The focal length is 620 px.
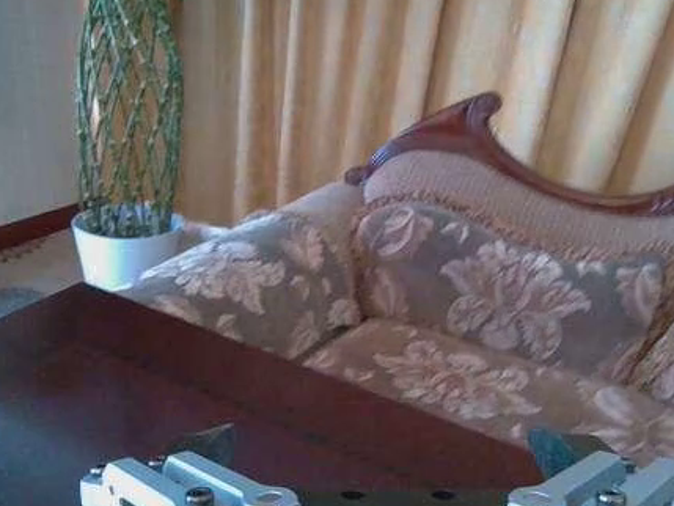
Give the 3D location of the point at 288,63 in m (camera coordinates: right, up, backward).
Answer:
(-0.174, 0.681, -2.275)

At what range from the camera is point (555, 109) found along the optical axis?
1.969m

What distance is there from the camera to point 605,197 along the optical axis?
58.25 inches

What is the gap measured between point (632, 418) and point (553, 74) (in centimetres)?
115.7

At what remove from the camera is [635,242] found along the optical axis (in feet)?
4.449

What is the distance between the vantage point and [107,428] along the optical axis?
0.423 meters

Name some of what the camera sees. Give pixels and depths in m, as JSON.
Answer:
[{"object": "white pot", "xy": [126, 256], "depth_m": 1.939}]

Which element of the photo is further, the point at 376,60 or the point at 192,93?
the point at 192,93

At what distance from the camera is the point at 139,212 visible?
2002 millimetres

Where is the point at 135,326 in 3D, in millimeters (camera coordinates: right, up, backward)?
(-179, -66, -549)

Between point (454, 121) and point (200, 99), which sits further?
point (200, 99)

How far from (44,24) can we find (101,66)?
888 millimetres

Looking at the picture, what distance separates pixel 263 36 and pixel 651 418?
184.1 cm

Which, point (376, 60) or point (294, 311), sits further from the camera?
point (376, 60)

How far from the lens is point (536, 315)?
1.311m

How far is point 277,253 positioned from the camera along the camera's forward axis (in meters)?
1.285

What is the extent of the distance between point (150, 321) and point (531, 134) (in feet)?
5.514

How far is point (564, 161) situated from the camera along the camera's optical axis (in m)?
2.011
